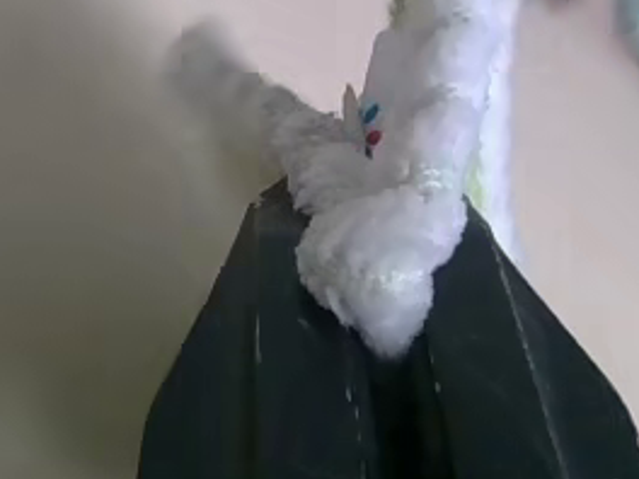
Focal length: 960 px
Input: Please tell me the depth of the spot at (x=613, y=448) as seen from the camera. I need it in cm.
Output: 6.5 cm
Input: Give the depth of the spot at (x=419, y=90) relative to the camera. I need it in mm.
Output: 81 mm
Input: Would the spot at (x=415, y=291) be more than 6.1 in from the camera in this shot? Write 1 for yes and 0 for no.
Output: 0
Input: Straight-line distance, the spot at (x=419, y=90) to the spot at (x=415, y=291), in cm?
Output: 2.1 cm
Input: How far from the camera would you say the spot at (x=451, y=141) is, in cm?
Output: 7.7 cm
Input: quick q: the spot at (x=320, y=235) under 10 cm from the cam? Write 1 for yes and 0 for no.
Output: 1
